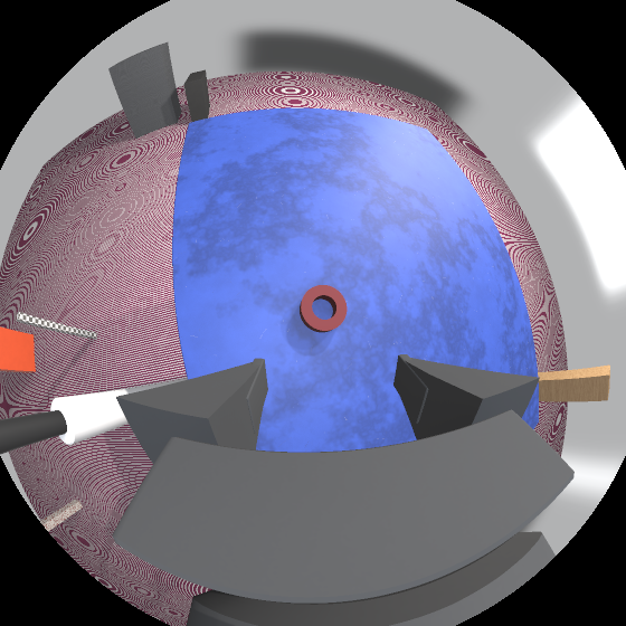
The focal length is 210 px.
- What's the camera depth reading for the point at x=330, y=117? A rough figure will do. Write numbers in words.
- Forty-one centimetres
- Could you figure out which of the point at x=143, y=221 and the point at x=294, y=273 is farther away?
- The point at x=143, y=221
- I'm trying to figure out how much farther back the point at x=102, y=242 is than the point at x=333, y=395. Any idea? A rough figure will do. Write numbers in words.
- Seventy-four centimetres
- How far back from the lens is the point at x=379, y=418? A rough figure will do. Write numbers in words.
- Twenty-seven centimetres
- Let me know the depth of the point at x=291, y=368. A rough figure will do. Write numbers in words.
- Twenty-seven centimetres
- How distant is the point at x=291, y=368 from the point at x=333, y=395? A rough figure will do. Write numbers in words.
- Seven centimetres
